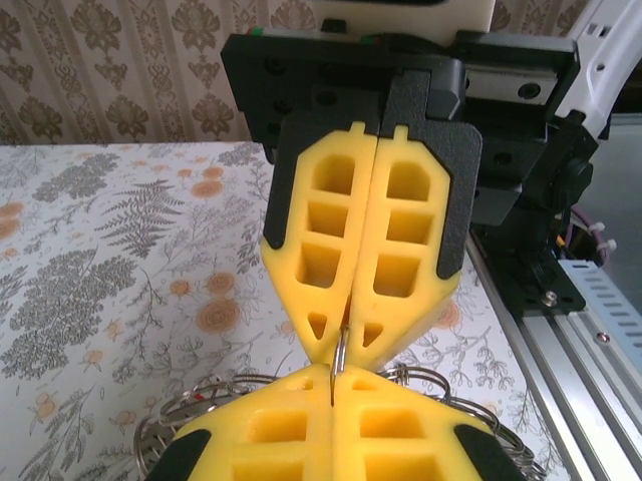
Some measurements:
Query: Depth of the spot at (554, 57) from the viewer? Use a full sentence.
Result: In camera coordinates, the spot at (554, 57) has a depth of 11.0 cm.
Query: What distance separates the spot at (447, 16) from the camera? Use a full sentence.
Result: As far as I can tell, the spot at (447, 16) is 11.3 cm from the camera.
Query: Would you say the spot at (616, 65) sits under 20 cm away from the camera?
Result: no
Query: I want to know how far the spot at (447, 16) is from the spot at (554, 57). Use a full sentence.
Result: The straight-line distance between the spot at (447, 16) and the spot at (554, 57) is 3.2 cm.
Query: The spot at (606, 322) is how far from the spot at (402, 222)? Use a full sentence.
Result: The distance of the spot at (402, 222) from the spot at (606, 322) is about 35.1 cm.
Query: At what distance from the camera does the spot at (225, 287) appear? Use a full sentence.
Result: The spot at (225, 287) is at a depth of 38.4 cm.
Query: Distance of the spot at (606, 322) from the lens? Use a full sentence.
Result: The image puts the spot at (606, 322) at a depth of 35.0 cm.
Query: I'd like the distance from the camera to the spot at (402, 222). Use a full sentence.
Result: The z-distance from the camera to the spot at (402, 222) is 10.1 cm.
